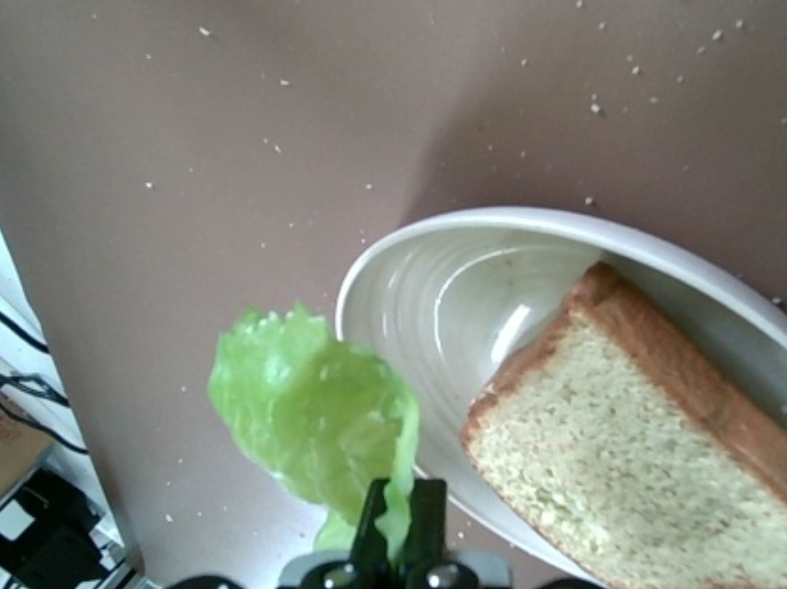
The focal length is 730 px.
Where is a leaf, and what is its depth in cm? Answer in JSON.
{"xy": [315, 411], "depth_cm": 16.5}
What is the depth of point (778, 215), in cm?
18.7
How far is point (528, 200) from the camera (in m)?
0.227
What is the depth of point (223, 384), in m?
0.175
